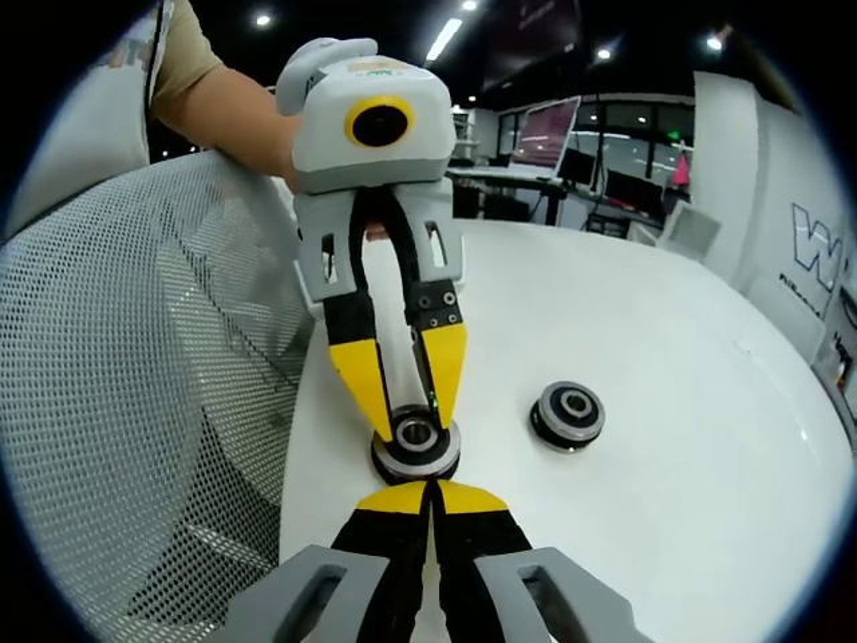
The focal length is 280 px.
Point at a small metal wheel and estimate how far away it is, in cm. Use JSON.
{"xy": [423, 452], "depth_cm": 11.9}
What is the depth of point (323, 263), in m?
0.119
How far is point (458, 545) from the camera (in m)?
0.064
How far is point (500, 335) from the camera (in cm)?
22.3
